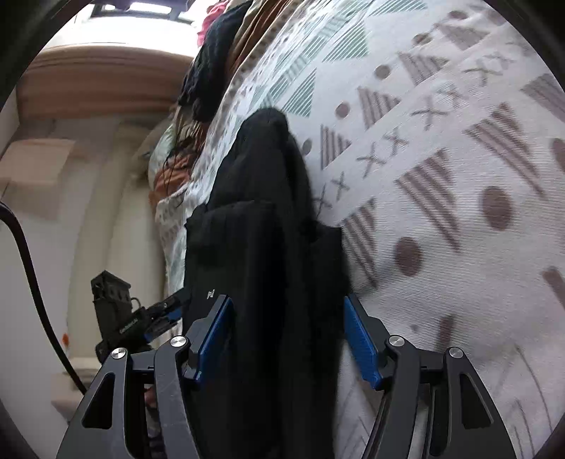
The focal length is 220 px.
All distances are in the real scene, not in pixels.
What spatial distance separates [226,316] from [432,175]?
0.117m

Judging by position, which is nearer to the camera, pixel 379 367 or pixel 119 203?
pixel 379 367

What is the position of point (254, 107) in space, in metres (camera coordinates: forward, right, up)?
(0.310, -0.053, 0.226)

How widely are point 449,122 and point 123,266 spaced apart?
1333mm

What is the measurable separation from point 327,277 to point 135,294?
119.1 cm

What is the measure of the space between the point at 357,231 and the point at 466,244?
5.8cm

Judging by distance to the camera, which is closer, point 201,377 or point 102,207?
point 201,377

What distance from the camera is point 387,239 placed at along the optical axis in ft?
0.306

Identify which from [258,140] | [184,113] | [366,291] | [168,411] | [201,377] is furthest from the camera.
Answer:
[184,113]

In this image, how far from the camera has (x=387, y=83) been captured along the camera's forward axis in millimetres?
99

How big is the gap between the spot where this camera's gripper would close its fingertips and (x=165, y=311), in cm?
16.9

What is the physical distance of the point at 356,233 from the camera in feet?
0.362

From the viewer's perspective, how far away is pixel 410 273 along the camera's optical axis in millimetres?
81

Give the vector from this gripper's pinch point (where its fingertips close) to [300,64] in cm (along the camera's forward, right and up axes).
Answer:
(7.7, 1.7, 26.4)

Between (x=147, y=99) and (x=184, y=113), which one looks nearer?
(x=184, y=113)

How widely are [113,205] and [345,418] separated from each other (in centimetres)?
152.8

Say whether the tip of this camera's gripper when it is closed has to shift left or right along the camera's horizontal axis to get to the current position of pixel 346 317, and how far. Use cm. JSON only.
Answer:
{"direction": "right", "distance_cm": 2.8}

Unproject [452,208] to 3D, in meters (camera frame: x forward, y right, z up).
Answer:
(0.068, 0.066, 0.014)

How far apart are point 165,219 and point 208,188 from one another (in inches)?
20.35

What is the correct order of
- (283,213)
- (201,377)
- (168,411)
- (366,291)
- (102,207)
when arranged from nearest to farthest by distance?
(168,411)
(201,377)
(366,291)
(283,213)
(102,207)

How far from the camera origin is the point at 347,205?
0.118 metres

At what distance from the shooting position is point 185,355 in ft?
0.218

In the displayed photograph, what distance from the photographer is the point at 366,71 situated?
115 mm

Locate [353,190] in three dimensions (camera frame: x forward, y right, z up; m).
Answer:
(0.116, 0.038, 0.030)

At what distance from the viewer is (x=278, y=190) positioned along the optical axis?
132mm

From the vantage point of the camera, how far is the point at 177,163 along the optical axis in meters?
0.807

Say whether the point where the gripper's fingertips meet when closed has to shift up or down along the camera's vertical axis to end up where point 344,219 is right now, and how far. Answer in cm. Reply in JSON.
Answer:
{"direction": "up", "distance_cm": 5.0}
